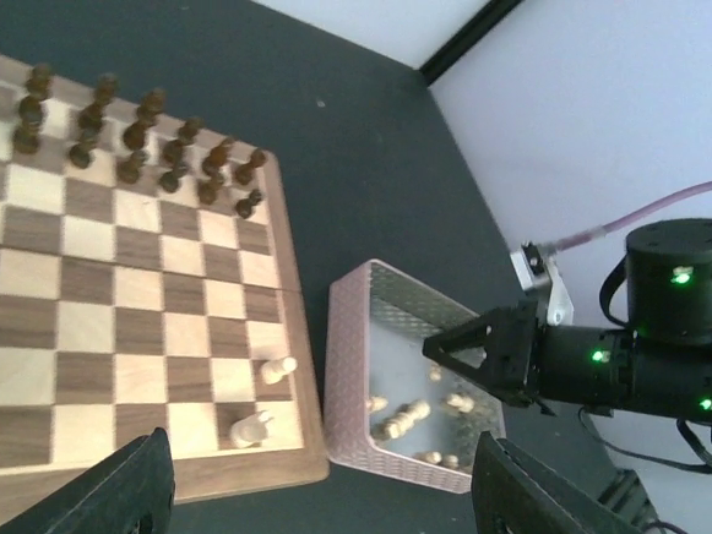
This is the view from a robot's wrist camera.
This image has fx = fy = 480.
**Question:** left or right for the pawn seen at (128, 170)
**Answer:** Going by the photo, left.

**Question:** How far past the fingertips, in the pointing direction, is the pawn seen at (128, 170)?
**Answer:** The pawn seen at (128, 170) is 255 mm ahead.

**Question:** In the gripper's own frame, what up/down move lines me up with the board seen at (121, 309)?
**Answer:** Move the gripper 61 mm down.

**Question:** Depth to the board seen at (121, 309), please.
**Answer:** Close to 291 mm.

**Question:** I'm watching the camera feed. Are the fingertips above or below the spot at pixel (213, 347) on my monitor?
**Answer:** The fingertips appear below the spot at pixel (213, 347) in the frame.

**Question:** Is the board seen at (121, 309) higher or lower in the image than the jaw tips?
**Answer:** In the image, the board seen at (121, 309) appears higher than the jaw tips.

